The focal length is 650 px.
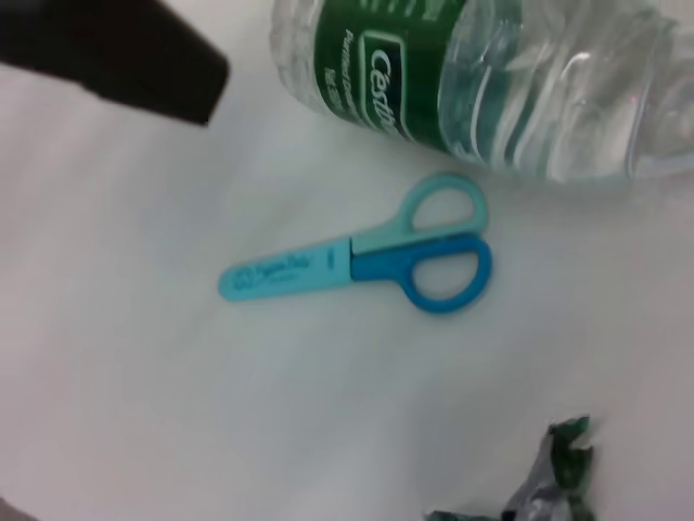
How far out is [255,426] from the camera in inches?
10.27

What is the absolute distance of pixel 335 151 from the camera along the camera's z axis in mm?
281

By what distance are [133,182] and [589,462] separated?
25.4 cm

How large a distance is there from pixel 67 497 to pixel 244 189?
6.34 inches

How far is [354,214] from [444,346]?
0.068 m

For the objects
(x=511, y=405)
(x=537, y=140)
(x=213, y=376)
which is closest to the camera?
(x=537, y=140)

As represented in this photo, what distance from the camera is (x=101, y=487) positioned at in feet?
0.958

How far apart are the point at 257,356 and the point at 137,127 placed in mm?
157

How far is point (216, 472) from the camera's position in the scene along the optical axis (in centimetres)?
26.4

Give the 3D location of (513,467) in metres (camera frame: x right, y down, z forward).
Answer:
(0.050, 0.065, 0.208)

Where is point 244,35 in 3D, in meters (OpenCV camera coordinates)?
(-0.055, -0.113, 0.331)

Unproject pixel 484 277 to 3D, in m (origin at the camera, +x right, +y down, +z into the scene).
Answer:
(0.045, 0.005, 0.227)

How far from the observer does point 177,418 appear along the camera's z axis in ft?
0.925

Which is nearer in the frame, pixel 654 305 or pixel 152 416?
pixel 654 305

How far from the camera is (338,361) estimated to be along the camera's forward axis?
250mm

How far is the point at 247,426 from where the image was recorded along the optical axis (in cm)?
26.3

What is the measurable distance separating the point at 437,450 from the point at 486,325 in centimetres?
4.5

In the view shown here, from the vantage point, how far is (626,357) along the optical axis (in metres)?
0.201

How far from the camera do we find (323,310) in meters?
0.260

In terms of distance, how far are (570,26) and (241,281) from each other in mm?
164

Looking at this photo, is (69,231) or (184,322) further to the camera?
(69,231)

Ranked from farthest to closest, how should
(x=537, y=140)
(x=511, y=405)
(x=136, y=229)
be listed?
(x=136, y=229), (x=511, y=405), (x=537, y=140)
